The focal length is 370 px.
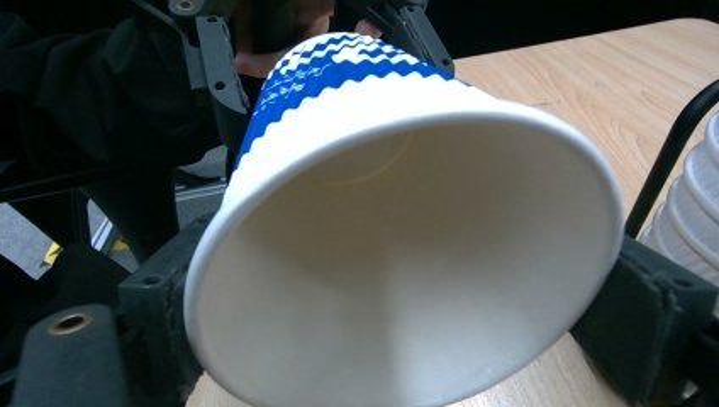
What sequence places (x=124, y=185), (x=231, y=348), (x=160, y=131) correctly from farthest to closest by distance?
(x=124, y=185) > (x=160, y=131) > (x=231, y=348)

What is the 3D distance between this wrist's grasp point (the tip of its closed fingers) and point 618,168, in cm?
26.7

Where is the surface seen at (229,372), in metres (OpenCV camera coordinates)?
(-0.023, 0.030, 0.064)

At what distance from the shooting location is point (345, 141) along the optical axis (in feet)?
0.132

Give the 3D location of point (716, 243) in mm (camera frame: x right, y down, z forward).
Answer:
(118, 13, 121)

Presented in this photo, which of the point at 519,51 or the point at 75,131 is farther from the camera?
the point at 519,51

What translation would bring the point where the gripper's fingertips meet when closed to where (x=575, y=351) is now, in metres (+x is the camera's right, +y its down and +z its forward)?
(0.104, 0.071, 0.079)

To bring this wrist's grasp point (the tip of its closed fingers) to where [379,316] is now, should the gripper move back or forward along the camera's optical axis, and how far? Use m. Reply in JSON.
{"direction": "back", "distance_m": 0.020}

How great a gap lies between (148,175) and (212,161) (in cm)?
118.7

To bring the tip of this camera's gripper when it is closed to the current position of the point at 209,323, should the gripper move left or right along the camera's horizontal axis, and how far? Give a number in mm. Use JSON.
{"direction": "left", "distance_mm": 33}

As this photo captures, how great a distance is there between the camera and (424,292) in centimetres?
9.4

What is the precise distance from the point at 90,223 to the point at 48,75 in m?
1.019

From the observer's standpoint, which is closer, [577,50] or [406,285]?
[406,285]

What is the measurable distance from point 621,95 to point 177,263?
1.447 feet

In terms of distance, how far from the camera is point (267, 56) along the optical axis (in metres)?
0.191

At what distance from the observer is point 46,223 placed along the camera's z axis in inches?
39.48

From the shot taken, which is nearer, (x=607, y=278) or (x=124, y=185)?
(x=607, y=278)

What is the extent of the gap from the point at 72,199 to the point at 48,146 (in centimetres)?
81.8

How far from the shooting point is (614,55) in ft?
1.434

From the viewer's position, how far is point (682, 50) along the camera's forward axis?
16.72 inches

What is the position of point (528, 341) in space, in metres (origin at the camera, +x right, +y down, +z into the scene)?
(0.036, 0.030, 0.079)

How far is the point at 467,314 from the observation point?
88 millimetres

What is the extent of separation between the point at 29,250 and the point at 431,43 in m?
1.538

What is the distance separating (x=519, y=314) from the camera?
0.265ft

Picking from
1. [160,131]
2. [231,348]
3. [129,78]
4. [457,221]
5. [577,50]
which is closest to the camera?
[231,348]

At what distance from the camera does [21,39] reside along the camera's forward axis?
0.300m
